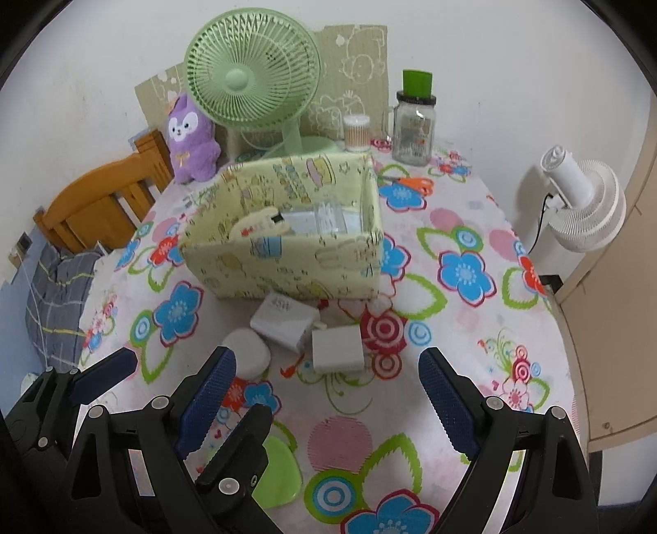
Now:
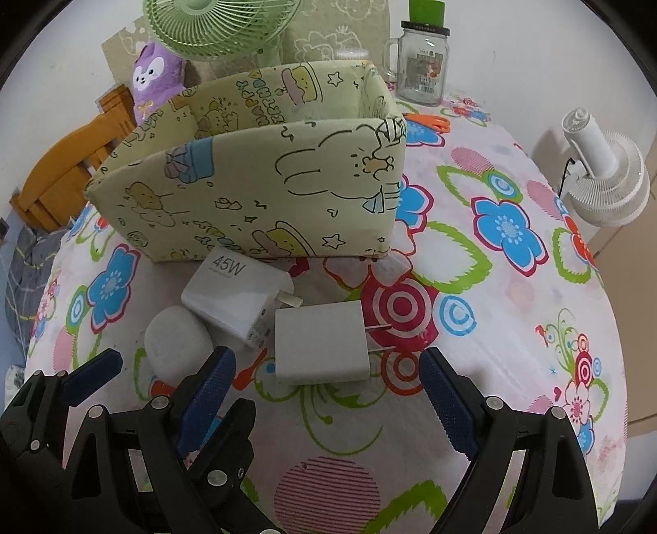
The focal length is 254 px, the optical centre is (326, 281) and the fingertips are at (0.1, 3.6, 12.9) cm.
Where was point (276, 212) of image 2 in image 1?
[312, 276]
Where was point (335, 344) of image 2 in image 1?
[345, 349]
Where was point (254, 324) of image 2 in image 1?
[299, 339]
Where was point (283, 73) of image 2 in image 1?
[307, 162]
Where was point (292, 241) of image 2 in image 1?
[320, 290]
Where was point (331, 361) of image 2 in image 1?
[343, 357]
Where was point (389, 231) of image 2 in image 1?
[376, 285]
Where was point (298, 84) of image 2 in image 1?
[318, 171]
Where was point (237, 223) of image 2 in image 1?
[288, 279]
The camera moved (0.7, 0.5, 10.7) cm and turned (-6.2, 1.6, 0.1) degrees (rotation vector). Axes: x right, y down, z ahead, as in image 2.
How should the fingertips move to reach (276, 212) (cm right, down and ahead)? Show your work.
Match in image 1: (312, 276)
Lens distortion: small
Without the rotation = (312, 276) rotated by (6.2, -1.6, -0.1) degrees = (305, 248)
Parallax in y = 248 - 212 = 36 px
Pixels from centre = 248 - 281 = -33 px
Depth = (focal length * move down - pixels from centre * move ahead) / parallax = (254 * 0.5 - (-33) * 10.7) / 36 = (127 - (-353.1)) / 36 = 480.1 / 36 = 13.3 cm
Right of the camera = (x - centre x) * depth / focal length = (276 - 326) * 13.3 / 254 = -2.6 cm
Down from the camera = (y - centre y) * depth / focal length = (212 - 281) * 13.3 / 254 = -3.6 cm
From the fingertips = (right, down, depth) - fingertips = (-2.6, -3.6, 13.3) - (0.1, 3.6, 12.9) = (-2.7, -7.2, 0.4) cm
Would closing now pinch that exact spot? no
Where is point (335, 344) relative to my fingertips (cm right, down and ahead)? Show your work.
Match in image 1: (345, 349)
Lens distortion: small
Without the rotation = (345, 349) rotated by (6.2, -1.6, -0.1) degrees = (338, 320)
Parallax in y = 320 - 344 = -24 px
Pixels from centre = 320 - 281 = 39 px
Depth = (focal length * move down - pixels from centre * move ahead) / parallax = (254 * 0.5 - 39 * 10.7) / (-24) = (127 - 417.3) / (-24) = -290.3 / (-24) = 12.1 cm
Right of the camera = (x - centre x) * depth / focal length = (335 - 326) * 12.1 / 254 = 0.4 cm
Down from the camera = (y - centre y) * depth / focal length = (344 - 281) * 12.1 / 254 = 3.0 cm
From the fingertips = (right, down, depth) - fingertips = (0.4, 3.0, 12.1) - (0.1, 3.6, 12.9) = (0.3, -0.6, -0.8) cm
Would closing now pinch that exact spot? yes
